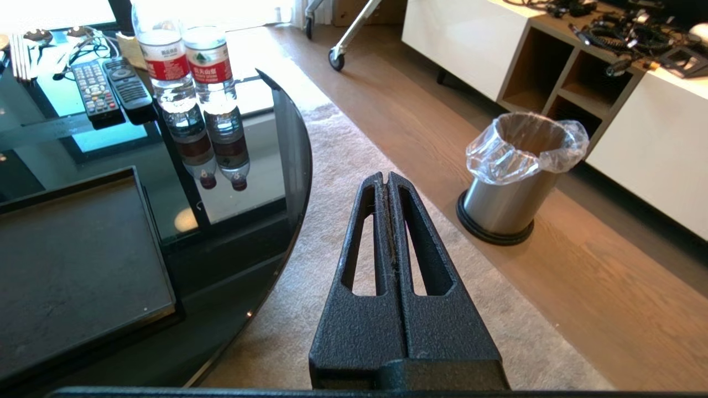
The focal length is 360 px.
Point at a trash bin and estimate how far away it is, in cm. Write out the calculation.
Location: (554, 141)
Edges: (470, 232), (548, 118)
Size in pixels = sqrt((548 - 470)^2 + (232 - 118)^2) = 138 px
Physical size: about 36.2 cm
Depth = focal length * physical size / size in pixels = 360 * 36.2 / 138 = 94.4 cm
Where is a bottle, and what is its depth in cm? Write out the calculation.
Location: (156, 28)
Edges: (144, 59), (185, 50)
Size in pixels = sqrt((185 - 144)^2 + (59 - 50)^2) = 42 px
Physical size: about 5.9 cm
Depth = focal length * physical size / size in pixels = 360 * 5.9 / 42 = 50.6 cm
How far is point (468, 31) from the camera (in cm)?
132.8
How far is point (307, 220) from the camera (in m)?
1.03
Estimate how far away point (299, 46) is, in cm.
182.6
